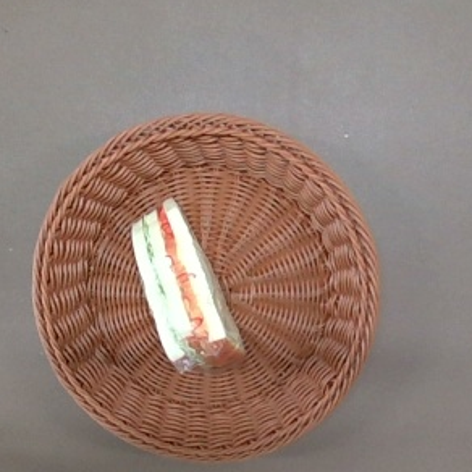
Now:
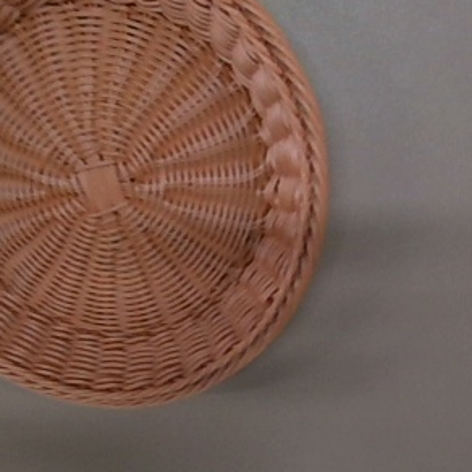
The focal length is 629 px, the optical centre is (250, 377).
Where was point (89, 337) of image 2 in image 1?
[177, 406]
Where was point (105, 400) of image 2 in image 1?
[192, 455]
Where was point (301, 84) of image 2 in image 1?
[365, 234]
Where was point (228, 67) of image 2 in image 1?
[308, 217]
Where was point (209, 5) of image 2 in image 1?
[304, 179]
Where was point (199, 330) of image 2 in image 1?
[267, 405]
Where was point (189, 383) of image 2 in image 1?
[261, 445]
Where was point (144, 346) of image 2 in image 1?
[222, 416]
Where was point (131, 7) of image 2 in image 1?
[243, 173]
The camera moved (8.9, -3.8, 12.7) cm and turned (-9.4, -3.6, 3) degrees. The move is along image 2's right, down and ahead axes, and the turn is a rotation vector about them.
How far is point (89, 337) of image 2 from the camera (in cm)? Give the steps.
In image 1: (177, 406)
Lens distortion: small
Corrected for the turn = (177, 406) rotated by (9.4, 3.6, -3) degrees = (216, 305)
Parallax in x = 216 − 89 = 127 px
Pixels from centre = 216 − 250 = -34 px
Depth = (focal length × move right − pixels from centre × move ahead) / parallax = (629 × 8.9 − (-34) × 12.7) / 127 = (5598.1 − (-431.8)) / 127 = 6029.9 / 127 = 47.5 cm
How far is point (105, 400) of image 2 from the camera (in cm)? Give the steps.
In image 1: (192, 455)
Lens distortion: small
Corrected for the turn = (192, 455) rotated by (9.4, 3.6, -3) degrees = (233, 353)
Parallax in x = 233 − 105 = 128 px
Pixels from centre = 233 − 250 = -17 px
Depth = (focal length × move right − pixels from centre × move ahead) / parallax = (629 × 8.9 − (-17) × 12.7) / 128 = (5598.1 − (-215.9)) / 128 = 5814 / 128 = 45.4 cm
